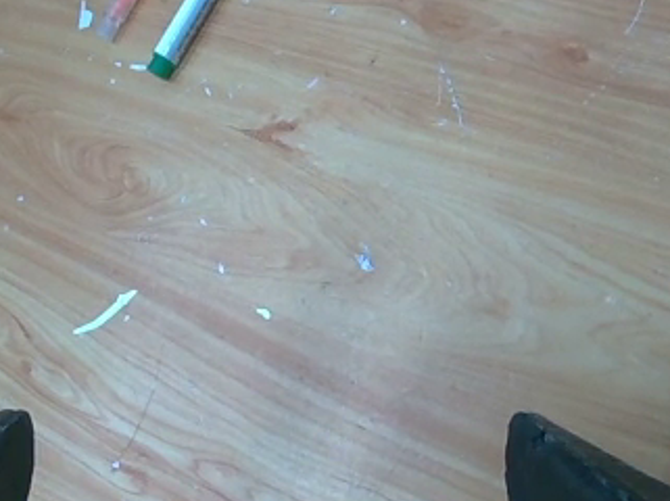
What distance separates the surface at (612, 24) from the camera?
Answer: 285 mm
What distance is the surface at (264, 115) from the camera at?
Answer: 323 mm
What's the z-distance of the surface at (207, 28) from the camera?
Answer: 342 mm
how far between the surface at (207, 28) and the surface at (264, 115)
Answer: 50 mm
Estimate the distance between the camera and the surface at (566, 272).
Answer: 272 mm
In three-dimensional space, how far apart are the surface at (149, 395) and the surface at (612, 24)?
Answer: 214 mm
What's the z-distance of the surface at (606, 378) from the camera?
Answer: 260 mm
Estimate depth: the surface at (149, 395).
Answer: 313 mm
